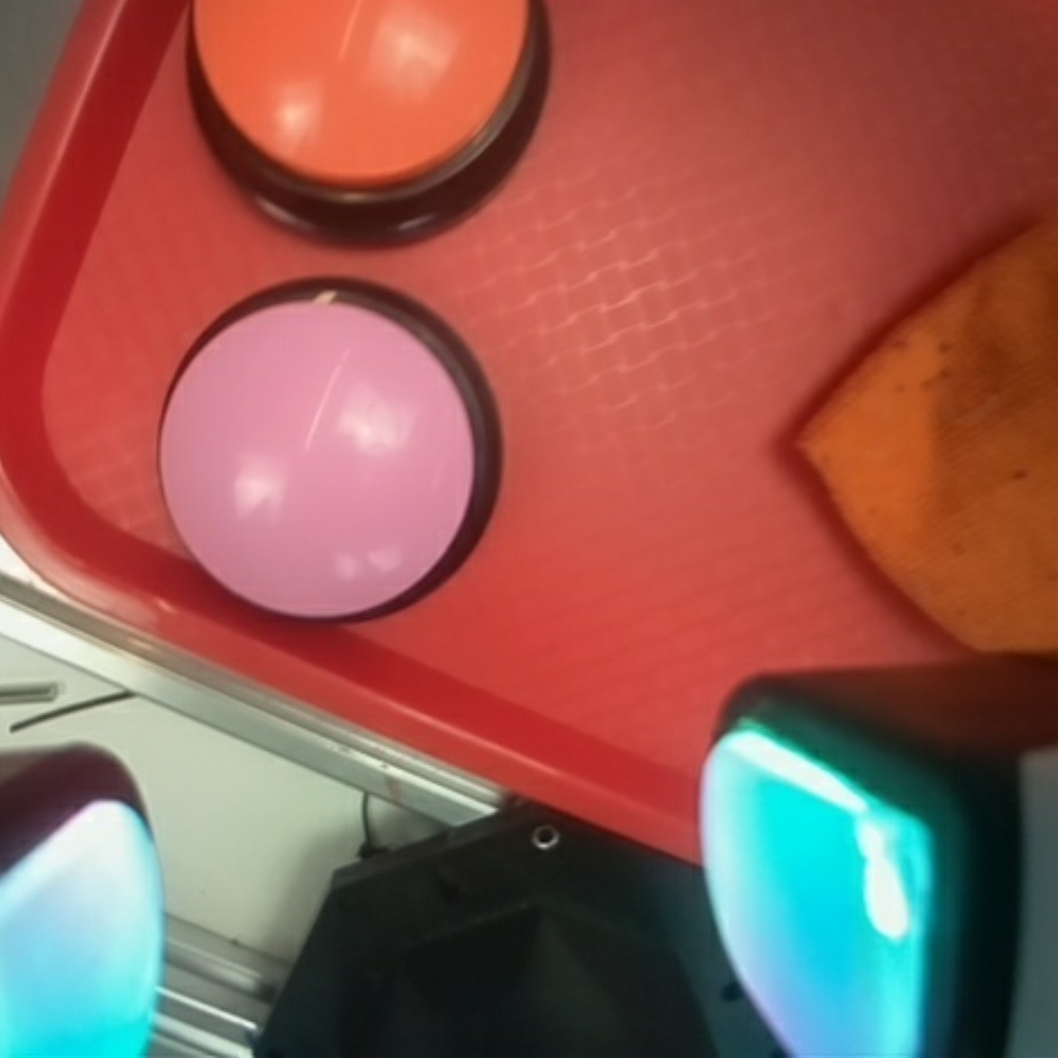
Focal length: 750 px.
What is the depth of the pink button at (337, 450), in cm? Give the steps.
Physical size ≈ 7.5 cm
Endpoints: (162, 450), (498, 450)
Size in the image = 498 − 162 = 336 px
Depth = focal length × physical size ÷ size in the image = 750 × 7.5 ÷ 336 = 16.7 cm
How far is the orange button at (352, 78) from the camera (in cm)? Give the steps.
Physical size ≈ 6.5 cm
Endpoints: (207, 78), (511, 78)
Size in the image = 511 − 207 = 304 px
Depth = focal length × physical size ÷ size in the image = 750 × 6.5 ÷ 304 = 16.0 cm
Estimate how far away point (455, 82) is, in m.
0.154
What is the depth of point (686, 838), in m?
0.201
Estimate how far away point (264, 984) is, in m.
0.237
